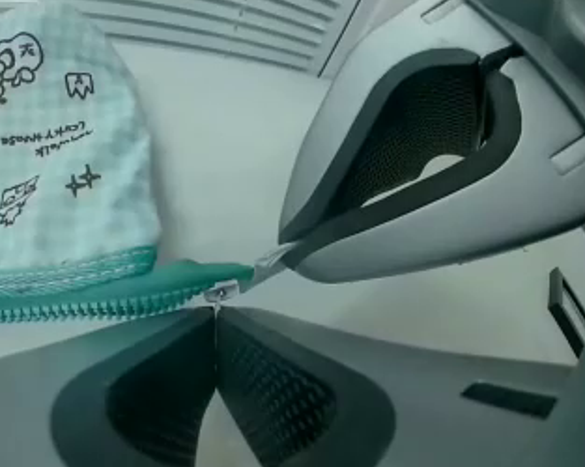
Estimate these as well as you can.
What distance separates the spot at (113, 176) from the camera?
about 4.3 inches
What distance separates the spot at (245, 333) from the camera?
about 3.8 inches
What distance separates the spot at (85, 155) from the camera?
about 4.2 inches
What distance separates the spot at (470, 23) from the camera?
about 2.9 inches
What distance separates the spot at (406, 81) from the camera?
about 3.3 inches
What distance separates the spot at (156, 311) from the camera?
about 3.6 inches
